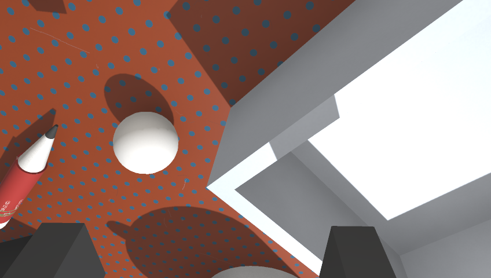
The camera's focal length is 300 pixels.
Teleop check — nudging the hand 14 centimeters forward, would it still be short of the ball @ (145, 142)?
no
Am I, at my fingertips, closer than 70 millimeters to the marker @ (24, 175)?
no
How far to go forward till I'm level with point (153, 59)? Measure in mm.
Along the tool axis, point (153, 59) sits beyond the tool tip by 82 millimeters.
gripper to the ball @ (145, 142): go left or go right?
To grasp the ball @ (145, 142), the jaws have to slide left.
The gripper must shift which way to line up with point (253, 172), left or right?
Compared with the jaws, point (253, 172) is off to the right.
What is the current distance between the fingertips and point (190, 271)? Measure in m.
Point (190, 271) lies roughly 0.16 meters from the fingertips.
